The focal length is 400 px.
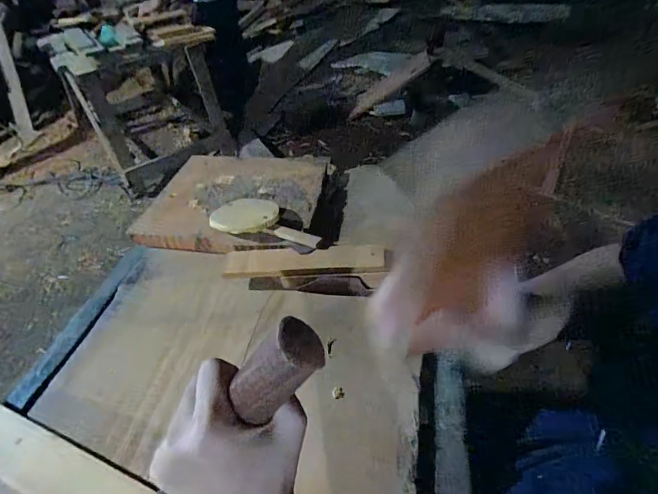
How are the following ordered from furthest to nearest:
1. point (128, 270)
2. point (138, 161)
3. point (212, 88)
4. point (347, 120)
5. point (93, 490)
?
point (347, 120) > point (212, 88) > point (138, 161) > point (128, 270) > point (93, 490)

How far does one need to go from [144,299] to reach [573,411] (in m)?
0.528

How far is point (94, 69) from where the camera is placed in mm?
1852

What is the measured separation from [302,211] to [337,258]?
0.135 metres

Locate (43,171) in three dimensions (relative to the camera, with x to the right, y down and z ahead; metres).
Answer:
(-1.669, -0.442, 2.343)

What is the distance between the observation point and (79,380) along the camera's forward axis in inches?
18.15

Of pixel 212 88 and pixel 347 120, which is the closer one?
pixel 212 88

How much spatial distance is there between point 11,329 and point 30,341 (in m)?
0.085

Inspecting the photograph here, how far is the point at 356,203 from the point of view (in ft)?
2.207

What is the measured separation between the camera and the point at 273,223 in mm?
583

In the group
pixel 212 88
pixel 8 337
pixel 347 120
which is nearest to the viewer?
pixel 8 337

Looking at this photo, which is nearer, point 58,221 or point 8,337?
point 8,337

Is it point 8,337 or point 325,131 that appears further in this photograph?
point 325,131

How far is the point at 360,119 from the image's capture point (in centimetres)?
248.9

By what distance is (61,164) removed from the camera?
7.850ft

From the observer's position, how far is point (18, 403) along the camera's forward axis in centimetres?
46.3

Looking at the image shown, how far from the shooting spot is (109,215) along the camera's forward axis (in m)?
2.027

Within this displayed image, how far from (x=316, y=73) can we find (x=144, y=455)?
274.0 cm

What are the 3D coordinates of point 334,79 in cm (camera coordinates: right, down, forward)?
(3.9, -113.9, 273.5)

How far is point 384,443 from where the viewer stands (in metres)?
0.384

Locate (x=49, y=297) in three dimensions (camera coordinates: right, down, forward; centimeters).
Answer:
(-110.8, 20.0, 159.2)

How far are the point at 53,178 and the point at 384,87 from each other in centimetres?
200.6

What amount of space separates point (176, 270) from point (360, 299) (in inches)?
10.78
